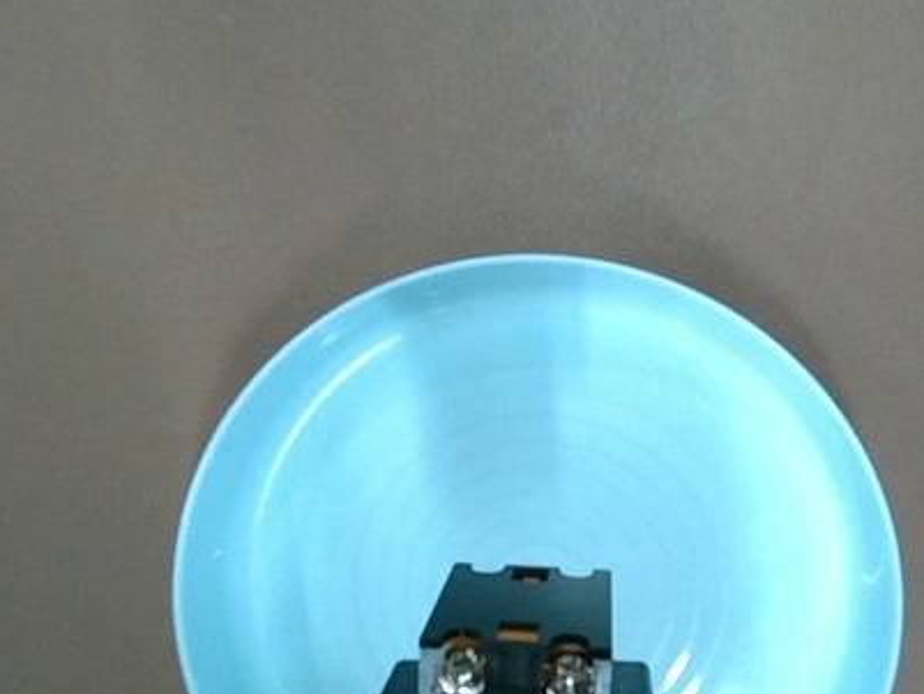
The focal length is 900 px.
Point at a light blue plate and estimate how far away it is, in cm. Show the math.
Pixel: (574, 413)
Endpoints: (184, 517), (896, 539)
Size in the image = √((896 − 184)² + (539 − 517)²) = 712 px
True size ≈ 17.8 cm
Depth = focal length × true size / size in the image = 900 × 17.8 / 712 = 22.5 cm
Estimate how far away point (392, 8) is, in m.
0.220
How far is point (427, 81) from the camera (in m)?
0.223
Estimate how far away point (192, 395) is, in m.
0.238
